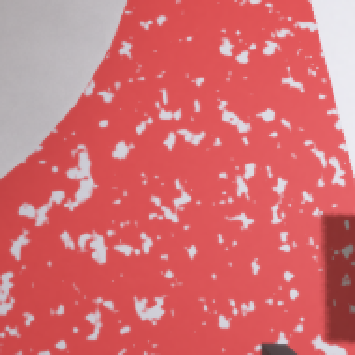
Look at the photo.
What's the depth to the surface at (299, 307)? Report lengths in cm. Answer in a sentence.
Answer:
The surface at (299, 307) sits 20.6 centimetres from the camera.
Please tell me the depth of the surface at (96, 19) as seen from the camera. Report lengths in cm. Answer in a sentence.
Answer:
The image puts the surface at (96, 19) at a depth of 17.2 centimetres.
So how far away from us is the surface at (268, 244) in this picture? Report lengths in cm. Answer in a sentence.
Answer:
In this image, the depth of the surface at (268, 244) is roughly 20.3 centimetres.
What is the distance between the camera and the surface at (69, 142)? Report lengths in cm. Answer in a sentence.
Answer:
The range from the camera to the surface at (69, 142) is 18.1 centimetres.
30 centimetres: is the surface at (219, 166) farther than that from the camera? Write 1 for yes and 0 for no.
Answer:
0
